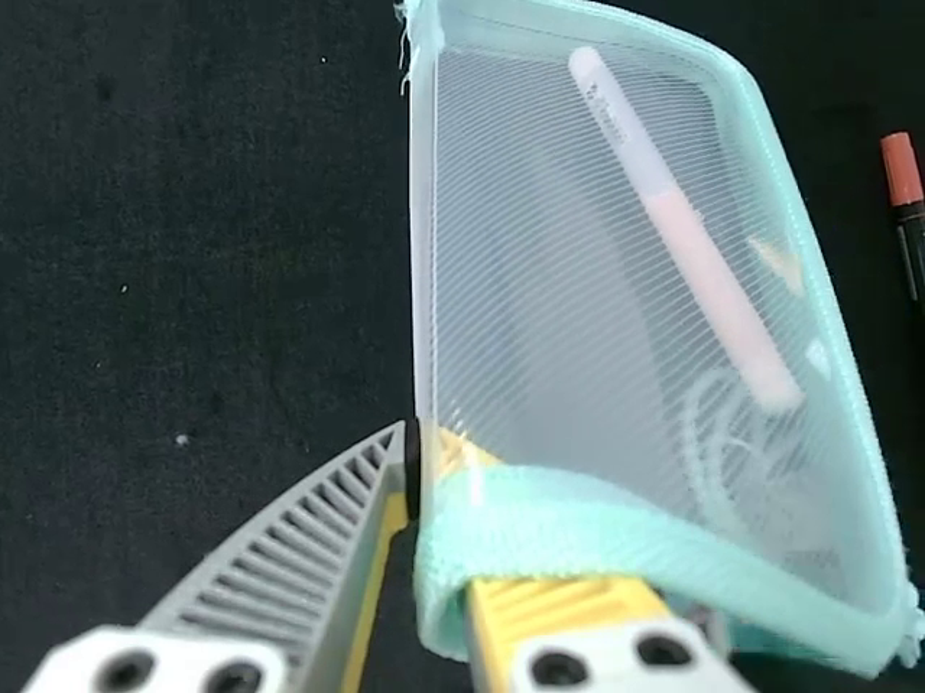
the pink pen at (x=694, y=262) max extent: 12.2 cm
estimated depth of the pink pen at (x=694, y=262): 18.0 cm
